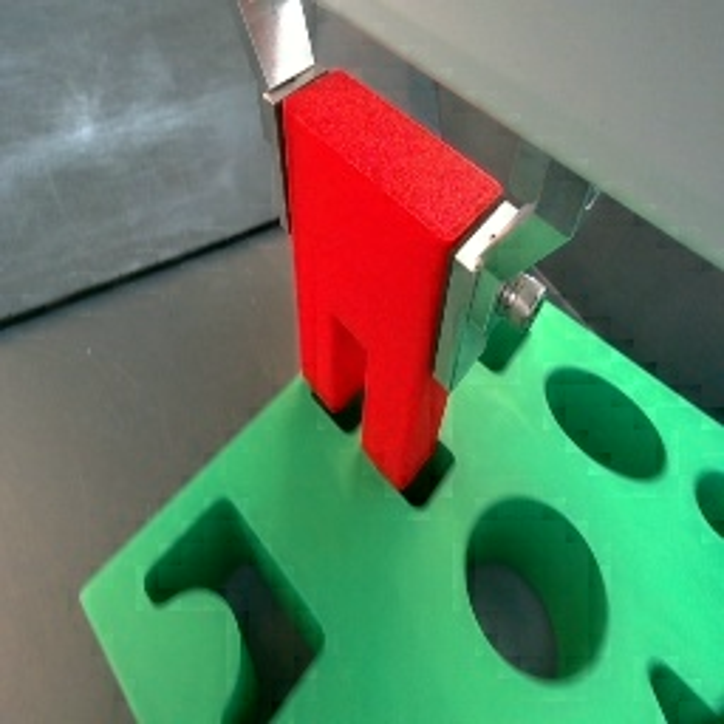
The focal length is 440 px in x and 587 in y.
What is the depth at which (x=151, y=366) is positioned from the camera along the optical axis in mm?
273

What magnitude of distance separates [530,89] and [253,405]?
21.5 cm

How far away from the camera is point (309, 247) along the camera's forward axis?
0.150 meters

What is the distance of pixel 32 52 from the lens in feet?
0.942

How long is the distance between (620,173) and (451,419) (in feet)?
0.451

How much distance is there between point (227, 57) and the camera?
33.0 centimetres

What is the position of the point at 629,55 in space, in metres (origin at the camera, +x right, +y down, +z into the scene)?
(0.038, -0.032, 0.060)

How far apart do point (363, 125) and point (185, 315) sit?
0.209m

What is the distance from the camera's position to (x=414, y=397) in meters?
0.143

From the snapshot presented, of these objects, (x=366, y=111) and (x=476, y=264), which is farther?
(x=366, y=111)

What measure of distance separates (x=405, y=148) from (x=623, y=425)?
6.56 inches

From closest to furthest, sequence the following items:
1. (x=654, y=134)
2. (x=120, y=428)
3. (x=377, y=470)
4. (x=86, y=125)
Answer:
(x=654, y=134)
(x=377, y=470)
(x=120, y=428)
(x=86, y=125)

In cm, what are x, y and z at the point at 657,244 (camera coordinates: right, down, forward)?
(18.1, -5.2, 26.0)

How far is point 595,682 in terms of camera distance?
0.147 metres

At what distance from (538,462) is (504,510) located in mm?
22

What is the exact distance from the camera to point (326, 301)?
0.158 meters

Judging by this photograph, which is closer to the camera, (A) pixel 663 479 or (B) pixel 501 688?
(B) pixel 501 688

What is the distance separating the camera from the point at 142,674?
0.475 feet

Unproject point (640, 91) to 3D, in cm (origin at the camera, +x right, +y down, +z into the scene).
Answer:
(4.0, -2.8, 6.1)

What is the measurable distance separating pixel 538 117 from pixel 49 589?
0.245 meters

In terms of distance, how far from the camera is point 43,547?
0.707 feet

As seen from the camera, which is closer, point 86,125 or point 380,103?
point 380,103

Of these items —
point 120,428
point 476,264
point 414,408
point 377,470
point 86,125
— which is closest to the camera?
point 476,264
